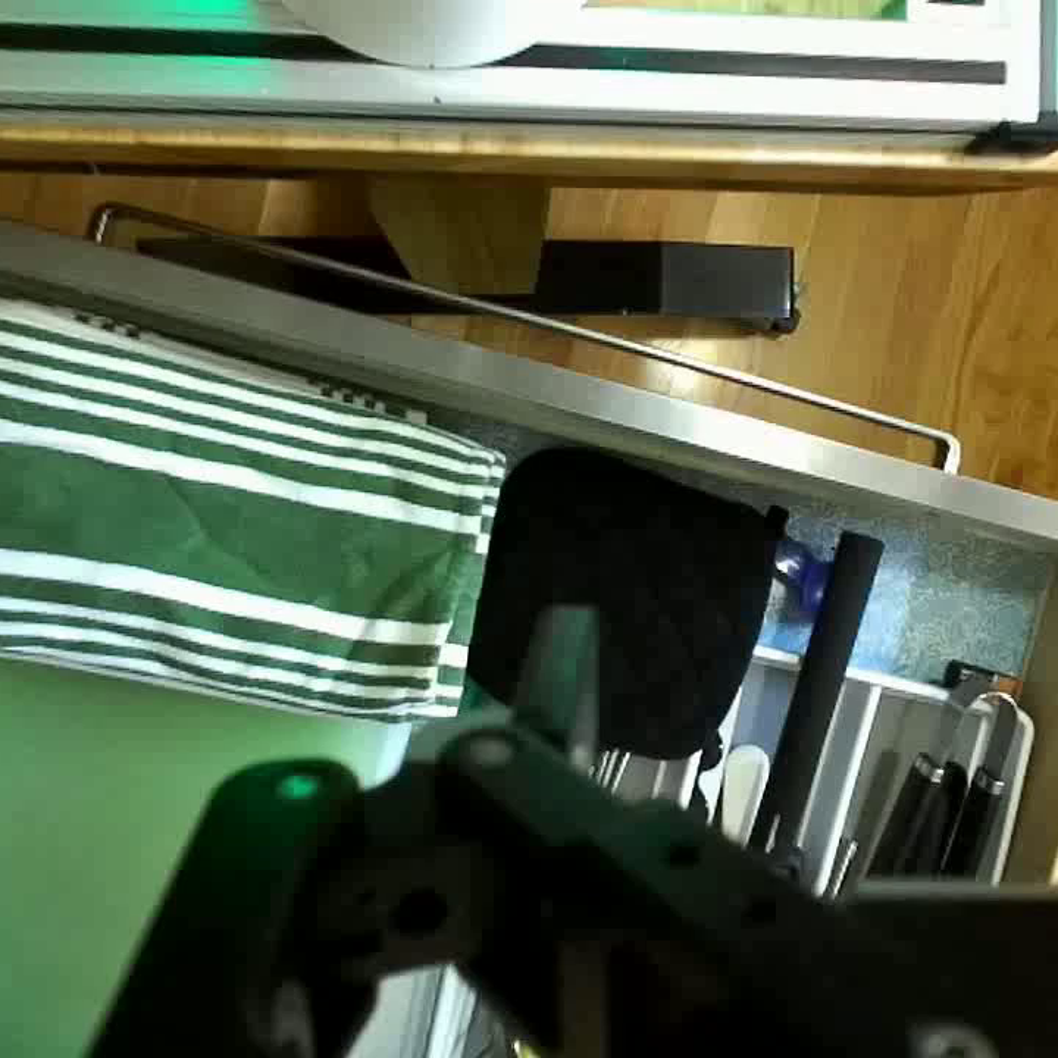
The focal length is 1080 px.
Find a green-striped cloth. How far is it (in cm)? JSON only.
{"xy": [112, 504], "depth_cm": 55.4}
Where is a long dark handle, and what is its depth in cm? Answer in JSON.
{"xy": [855, 560], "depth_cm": 67.2}
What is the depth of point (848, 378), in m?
1.252
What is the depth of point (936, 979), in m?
0.076
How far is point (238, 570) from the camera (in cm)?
56.9
